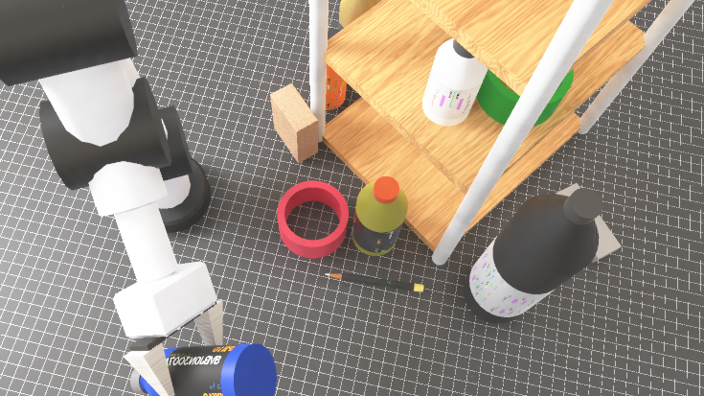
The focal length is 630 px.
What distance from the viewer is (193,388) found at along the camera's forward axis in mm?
585

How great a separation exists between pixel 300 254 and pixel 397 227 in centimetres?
15.1

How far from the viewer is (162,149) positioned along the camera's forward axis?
0.561m

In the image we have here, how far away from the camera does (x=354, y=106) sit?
3.099 ft

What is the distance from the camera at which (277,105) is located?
0.855m

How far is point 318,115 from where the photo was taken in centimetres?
86.5

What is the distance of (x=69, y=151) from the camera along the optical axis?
537 millimetres

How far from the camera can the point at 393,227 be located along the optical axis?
30.62 inches

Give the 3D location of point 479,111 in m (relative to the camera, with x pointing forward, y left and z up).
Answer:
(0.719, -0.144, 0.097)

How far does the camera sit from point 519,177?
2.994ft

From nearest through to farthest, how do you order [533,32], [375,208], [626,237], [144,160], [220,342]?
[533,32] → [144,160] → [220,342] → [375,208] → [626,237]

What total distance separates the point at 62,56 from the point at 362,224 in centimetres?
43.5

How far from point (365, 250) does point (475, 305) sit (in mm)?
162

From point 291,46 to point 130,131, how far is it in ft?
1.643

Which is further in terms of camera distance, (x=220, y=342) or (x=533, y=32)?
(x=220, y=342)

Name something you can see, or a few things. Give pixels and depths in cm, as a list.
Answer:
- pencil [378,282]: 84.7 cm
- bottle [215,380]: 57.2 cm

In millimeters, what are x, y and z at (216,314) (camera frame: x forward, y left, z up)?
(652, 141, -121)

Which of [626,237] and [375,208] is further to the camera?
[626,237]
